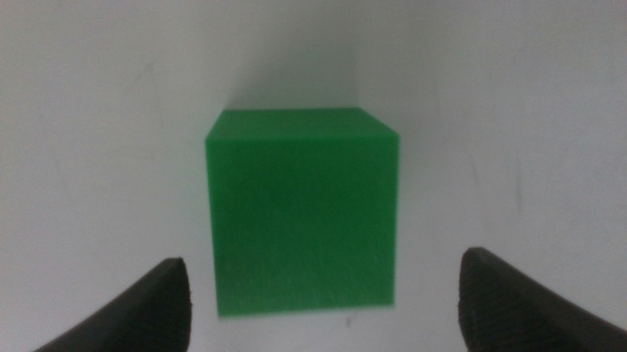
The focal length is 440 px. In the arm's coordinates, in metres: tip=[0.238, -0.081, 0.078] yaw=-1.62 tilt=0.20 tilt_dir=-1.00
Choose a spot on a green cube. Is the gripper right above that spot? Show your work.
Green cube: at (301, 211)
Going straight down, the gripper lands at: (328, 290)
Offset right in the image ≈ -0.006 m
Offset up in the image ≈ 0.023 m
Image right, in the arm's axes = (cos(yaw), sin(yaw)) = (cos(-1.62), sin(-1.62)) = (-0.049, -0.999)
Image up, in the arm's axes = (-sin(yaw), cos(yaw)) = (0.999, -0.049)
Move = offset right * image right + offset up * image up = -0.006 * (-0.049, -0.999) + 0.023 * (0.999, -0.049) = (0.023, 0.005) m
New position = tip + move = (0.238, -0.081) + (0.023, 0.005) = (0.261, -0.076) m
Length of the move = sqrt(0.023^2 + 0.005^2) = 0.024 m
Lined up (within 0.02 m)? 0.024 >= 0.02, so no
